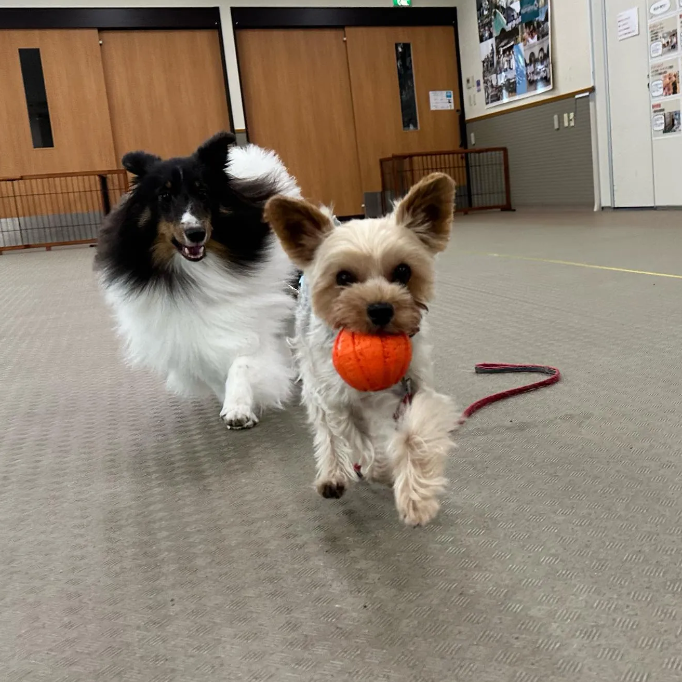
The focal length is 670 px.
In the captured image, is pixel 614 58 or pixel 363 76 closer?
pixel 614 58

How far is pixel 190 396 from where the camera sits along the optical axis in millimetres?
2159

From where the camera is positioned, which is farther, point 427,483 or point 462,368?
point 462,368

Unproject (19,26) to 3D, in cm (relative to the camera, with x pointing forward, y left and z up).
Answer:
(868, 421, 411)

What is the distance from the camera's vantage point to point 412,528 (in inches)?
46.8

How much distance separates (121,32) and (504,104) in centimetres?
546

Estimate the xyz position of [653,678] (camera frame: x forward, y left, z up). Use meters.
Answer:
(0.77, -0.36, -0.39)

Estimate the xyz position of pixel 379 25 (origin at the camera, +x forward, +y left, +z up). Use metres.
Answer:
(10.11, -0.58, 4.77)

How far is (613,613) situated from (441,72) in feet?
35.2

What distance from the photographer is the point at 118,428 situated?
1924mm

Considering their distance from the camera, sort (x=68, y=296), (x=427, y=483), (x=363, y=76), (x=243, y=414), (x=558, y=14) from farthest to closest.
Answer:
1. (x=363, y=76)
2. (x=558, y=14)
3. (x=68, y=296)
4. (x=243, y=414)
5. (x=427, y=483)

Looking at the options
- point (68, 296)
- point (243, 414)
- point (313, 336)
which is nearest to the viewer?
point (313, 336)

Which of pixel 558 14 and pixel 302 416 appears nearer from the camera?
pixel 302 416

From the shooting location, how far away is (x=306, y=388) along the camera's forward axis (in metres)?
1.41

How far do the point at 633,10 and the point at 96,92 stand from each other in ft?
22.1

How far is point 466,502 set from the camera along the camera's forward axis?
4.15ft

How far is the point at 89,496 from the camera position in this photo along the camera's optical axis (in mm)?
1465

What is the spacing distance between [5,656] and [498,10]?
1012 cm

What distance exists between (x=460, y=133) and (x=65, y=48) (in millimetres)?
5952

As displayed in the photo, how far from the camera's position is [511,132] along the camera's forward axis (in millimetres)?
9668

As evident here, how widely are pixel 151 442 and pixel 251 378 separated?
33 centimetres

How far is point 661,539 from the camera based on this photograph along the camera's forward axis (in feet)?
3.49

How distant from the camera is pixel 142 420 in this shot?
200 cm
